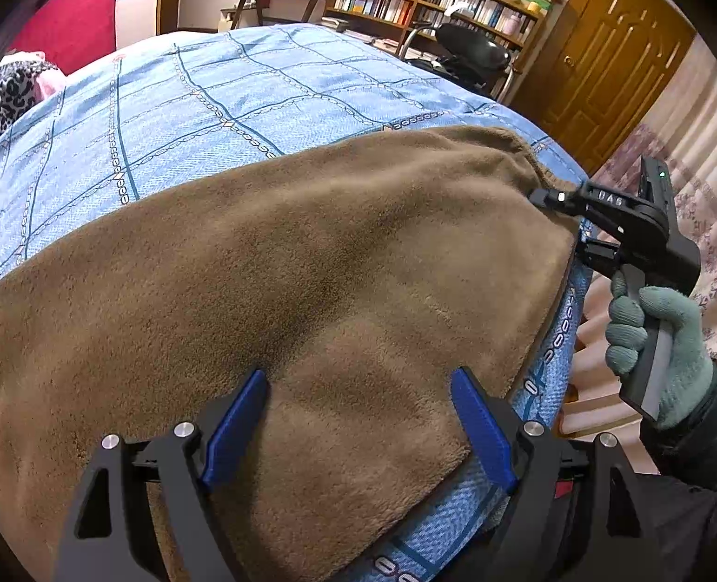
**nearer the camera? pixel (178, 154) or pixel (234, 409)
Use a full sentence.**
In the depth comparison of pixel (178, 154) and pixel (234, 409), the closer one is pixel (234, 409).

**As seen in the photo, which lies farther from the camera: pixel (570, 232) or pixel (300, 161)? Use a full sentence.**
From the camera's viewpoint, the farther of pixel (570, 232) and pixel (300, 161) is pixel (570, 232).

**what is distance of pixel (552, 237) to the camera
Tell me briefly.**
The picture puts pixel (552, 237) at a depth of 7.6 inches.

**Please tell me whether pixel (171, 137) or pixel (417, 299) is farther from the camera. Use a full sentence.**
Between pixel (417, 299) and pixel (171, 137), the one that lies farther from the camera is pixel (171, 137).

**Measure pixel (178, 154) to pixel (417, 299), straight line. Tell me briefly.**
The 3D distance between pixel (178, 154) and pixel (417, 299) comes to 9.9 inches.

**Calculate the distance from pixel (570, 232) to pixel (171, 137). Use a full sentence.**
The vector from pixel (570, 232) to pixel (171, 137) has a length of 16.2 inches.

